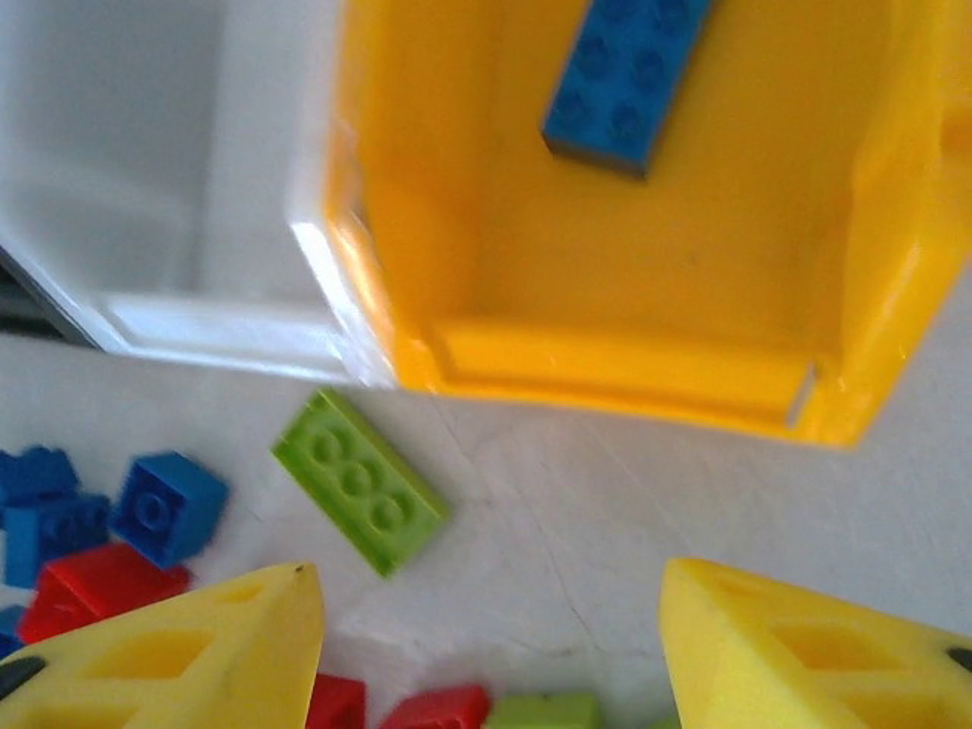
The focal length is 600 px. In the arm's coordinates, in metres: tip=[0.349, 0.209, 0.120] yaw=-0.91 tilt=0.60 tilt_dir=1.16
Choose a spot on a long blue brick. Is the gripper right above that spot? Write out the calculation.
Long blue brick: pixel (623, 76)
Going straight down, the gripper lands at: (587, 494)
Error right in the picture ≈ 0.017 m
Error up in the picture ≈ 0.120 m
Picture right, in the arm's axes = (cos(yaw), sin(yaw)) = (cos(-0.91), sin(-0.91)) = (0.614, -0.790)
Picture up, in the arm's axes = (-sin(yaw), cos(yaw)) = (0.790, 0.614)
Move = error right × picture right + error up × picture up = 0.017 × (0.614, -0.790) + 0.120 × (0.790, 0.614) = (0.105, 0.060) m
Target = tip + move = (0.349, 0.209) + (0.105, 0.060) = (0.454, 0.269) m
Length of the move = √(0.105² + 0.060²) = 0.121 m
Lined up (within 0.02 m)? 0.121 ≥ 0.02, so no
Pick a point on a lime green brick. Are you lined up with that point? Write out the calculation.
Lime green brick: pixel (360, 480)
Going straight down, the gripper lands at: (587, 494)
Error right in the picture ≈ -0.077 m
Error up in the picture ≈ 0.003 m
Picture right, in the arm's axes = (cos(yaw), sin(yaw)) = (cos(-0.91), sin(-0.91)) = (0.614, -0.790)
Picture up, in the arm's axes = (-sin(yaw), cos(yaw)) = (0.790, 0.614)
Move = error right × picture right + error up × picture up = -0.077 × (0.614, -0.790) + 0.003 × (0.790, 0.614) = (-0.045, 0.063) m
Target = tip + move = (0.349, 0.209) + (-0.045, 0.063) = (0.304, 0.272) m
Length of the move = √((-0.045)² + 0.063²) = 0.077 m
Lined up (within 0.02 m)? 0.077 ≥ 0.02, so no
